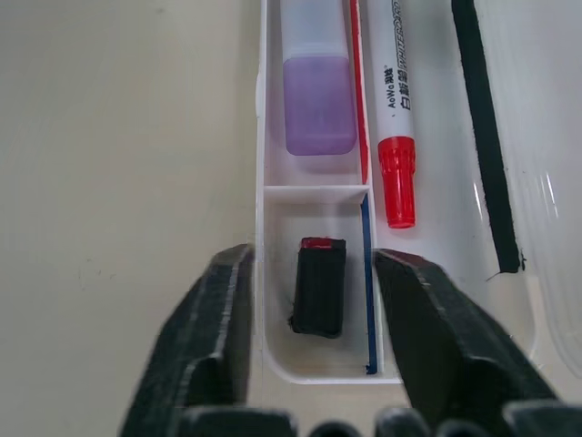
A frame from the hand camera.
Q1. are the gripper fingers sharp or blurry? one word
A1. Blurry

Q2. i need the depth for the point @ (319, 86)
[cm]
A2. 13.0cm.

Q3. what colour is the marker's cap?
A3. The marker's cap is red.

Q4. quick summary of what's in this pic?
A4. A gripper is reaching over a white compartmented case that holds a marker, a translucent purple object and a small black block.

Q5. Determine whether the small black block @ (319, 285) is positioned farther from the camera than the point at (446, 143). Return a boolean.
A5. False

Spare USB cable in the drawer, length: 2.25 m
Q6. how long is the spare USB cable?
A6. The spare USB cable is 2.25 m long.

